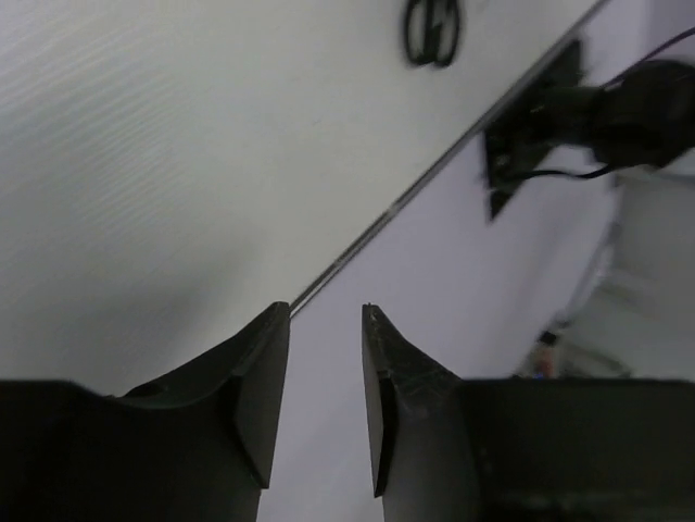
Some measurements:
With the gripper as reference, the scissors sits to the right.
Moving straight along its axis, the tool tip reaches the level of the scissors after 0.25 m.
